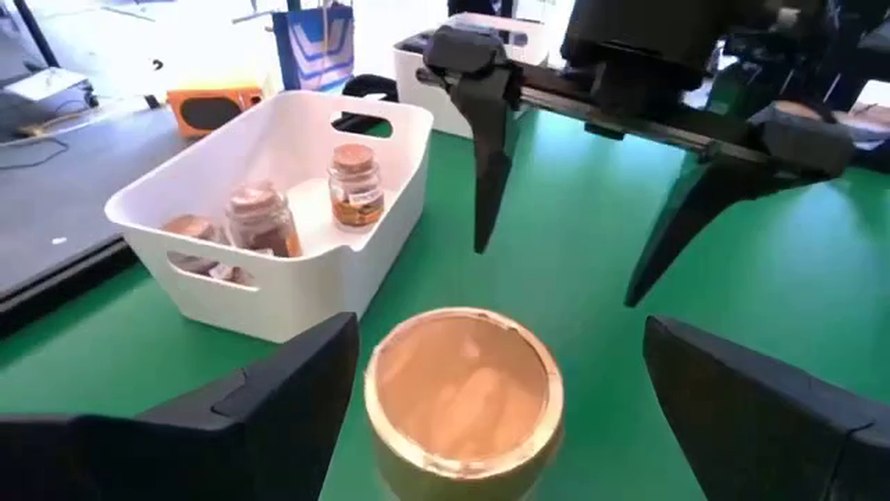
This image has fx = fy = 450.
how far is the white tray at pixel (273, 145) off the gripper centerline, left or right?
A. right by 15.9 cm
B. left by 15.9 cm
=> B.
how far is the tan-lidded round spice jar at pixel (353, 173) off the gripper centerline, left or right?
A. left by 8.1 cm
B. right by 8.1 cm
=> A.
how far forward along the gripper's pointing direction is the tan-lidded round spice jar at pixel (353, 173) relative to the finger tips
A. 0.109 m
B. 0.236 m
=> B.
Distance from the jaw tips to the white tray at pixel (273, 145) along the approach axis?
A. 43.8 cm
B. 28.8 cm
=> B.
